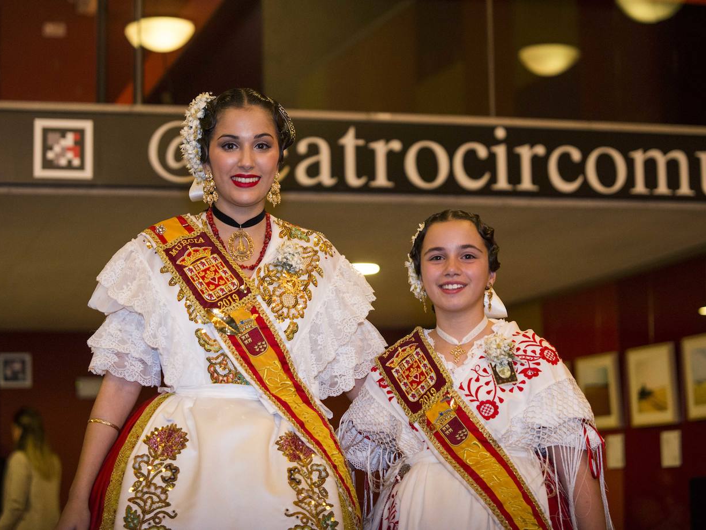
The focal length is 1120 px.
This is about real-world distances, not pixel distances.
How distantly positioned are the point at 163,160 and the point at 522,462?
2.56 m

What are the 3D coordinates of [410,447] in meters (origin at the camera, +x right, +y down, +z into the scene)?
(0.12, 0.39, 2.37)

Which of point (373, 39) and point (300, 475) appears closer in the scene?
point (300, 475)

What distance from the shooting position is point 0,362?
8.38 meters

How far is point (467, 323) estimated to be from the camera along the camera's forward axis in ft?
7.92

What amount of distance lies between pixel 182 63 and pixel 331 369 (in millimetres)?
2750

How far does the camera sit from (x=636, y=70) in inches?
210

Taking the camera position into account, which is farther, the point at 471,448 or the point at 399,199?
the point at 399,199

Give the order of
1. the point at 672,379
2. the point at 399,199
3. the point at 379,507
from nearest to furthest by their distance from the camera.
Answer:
the point at 379,507 → the point at 399,199 → the point at 672,379

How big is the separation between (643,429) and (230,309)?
4.55 m

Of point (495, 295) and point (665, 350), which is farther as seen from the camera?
point (665, 350)

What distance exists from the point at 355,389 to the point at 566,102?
301 centimetres

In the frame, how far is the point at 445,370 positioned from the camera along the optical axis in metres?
2.38

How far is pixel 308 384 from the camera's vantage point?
216 cm

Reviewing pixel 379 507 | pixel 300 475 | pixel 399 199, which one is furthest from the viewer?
pixel 399 199

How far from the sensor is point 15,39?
15.8ft

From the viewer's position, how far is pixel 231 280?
216 cm

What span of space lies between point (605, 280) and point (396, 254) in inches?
61.7

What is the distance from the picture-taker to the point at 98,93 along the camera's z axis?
15.2 ft

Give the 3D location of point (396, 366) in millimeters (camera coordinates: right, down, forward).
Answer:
(95, 218, 2414)

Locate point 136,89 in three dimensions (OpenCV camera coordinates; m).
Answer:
(-0.90, -0.73, 4.63)

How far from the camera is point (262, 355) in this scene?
2.10m

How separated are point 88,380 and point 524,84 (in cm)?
468
